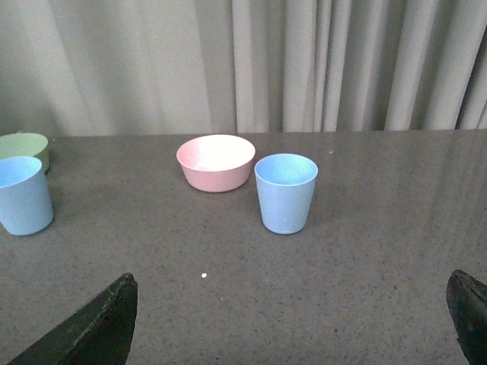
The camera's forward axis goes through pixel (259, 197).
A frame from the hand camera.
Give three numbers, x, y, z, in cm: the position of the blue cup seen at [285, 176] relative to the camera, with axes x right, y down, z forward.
(3.3, -2.7, 49.4)
